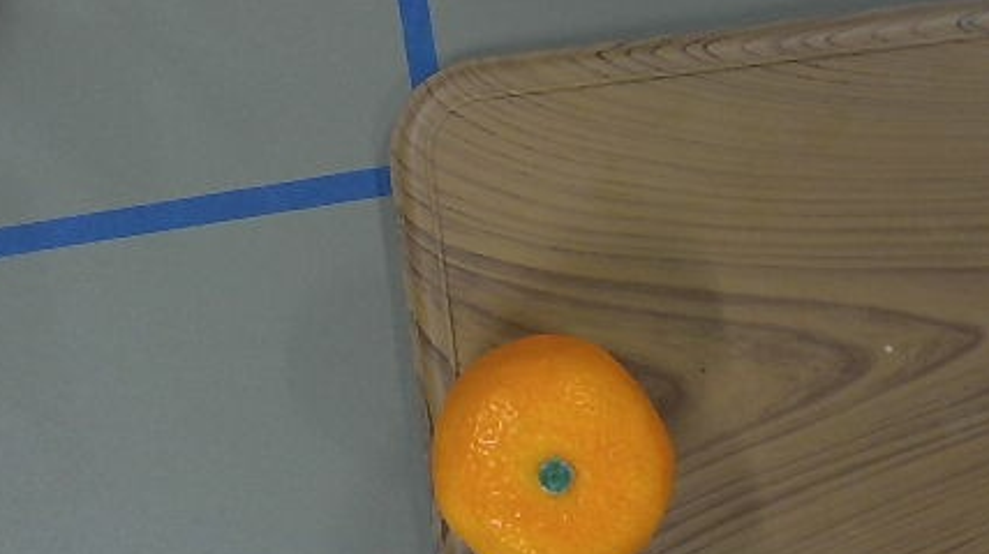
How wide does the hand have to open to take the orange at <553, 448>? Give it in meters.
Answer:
0.068 m.
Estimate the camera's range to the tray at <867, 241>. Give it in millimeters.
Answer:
343 mm.
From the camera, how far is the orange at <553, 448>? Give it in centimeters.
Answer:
29.5 cm.
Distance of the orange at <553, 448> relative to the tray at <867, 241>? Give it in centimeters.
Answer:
12.9 cm.
